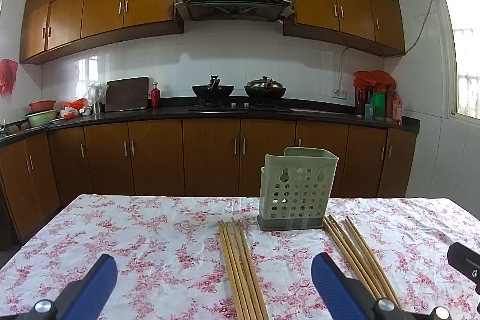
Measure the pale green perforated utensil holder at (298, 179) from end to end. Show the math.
True size ≈ 15.5 cm
Endpoints: (294, 229), (301, 147)
Size in pixels = √((301 - 294)² + (229 - 147)²) = 82 px
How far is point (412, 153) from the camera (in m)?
1.466
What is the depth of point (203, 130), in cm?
150.0
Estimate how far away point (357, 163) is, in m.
1.536
